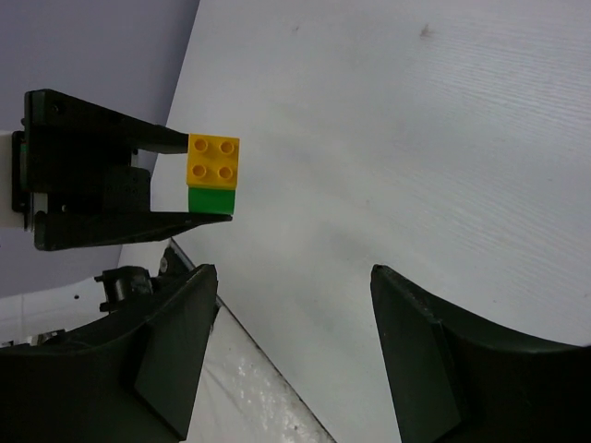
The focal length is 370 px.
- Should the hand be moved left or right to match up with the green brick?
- Left
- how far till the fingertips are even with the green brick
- Approximately 8.6 cm
